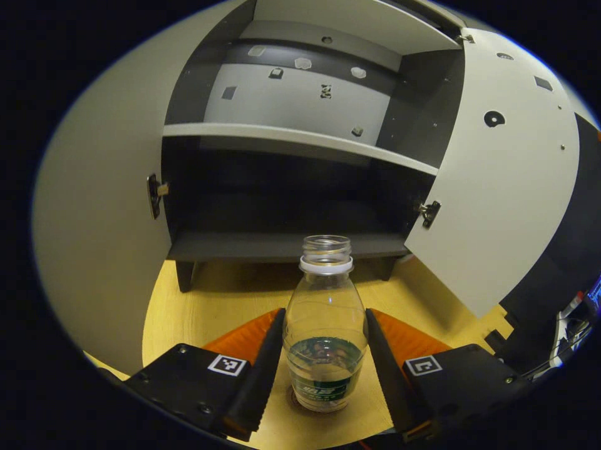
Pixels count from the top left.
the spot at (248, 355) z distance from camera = 0.082 metres
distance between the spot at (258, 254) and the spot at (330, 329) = 0.190 metres
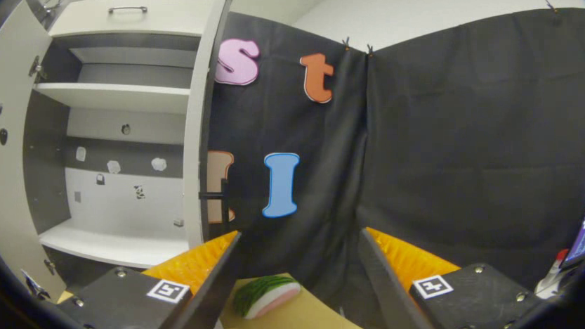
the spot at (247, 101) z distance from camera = 0.870 metres
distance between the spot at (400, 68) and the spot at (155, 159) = 1.169 metres
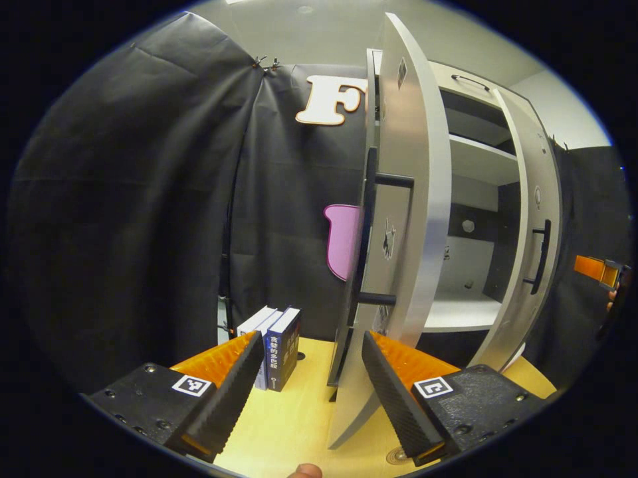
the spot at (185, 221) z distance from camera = 0.493 metres
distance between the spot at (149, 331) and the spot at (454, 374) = 0.648 metres
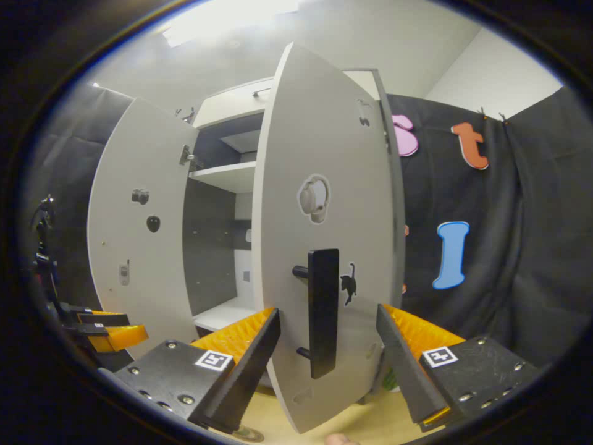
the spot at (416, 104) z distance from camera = 0.654 metres
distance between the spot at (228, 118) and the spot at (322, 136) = 0.378 metres
